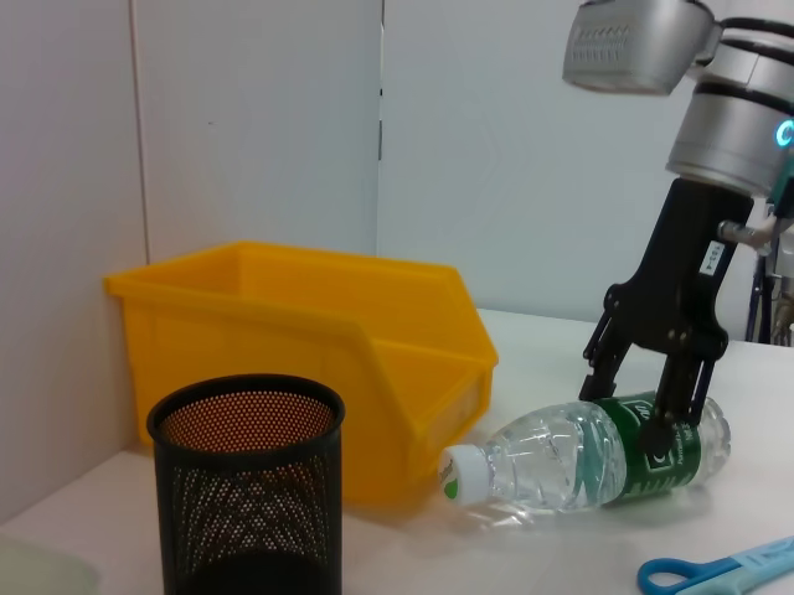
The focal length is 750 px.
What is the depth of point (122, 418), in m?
0.501
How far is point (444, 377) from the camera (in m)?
0.516
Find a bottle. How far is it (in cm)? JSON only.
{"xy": [546, 453], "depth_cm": 41.8}
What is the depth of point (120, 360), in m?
0.492
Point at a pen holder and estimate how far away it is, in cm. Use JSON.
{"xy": [246, 496], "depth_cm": 29.7}
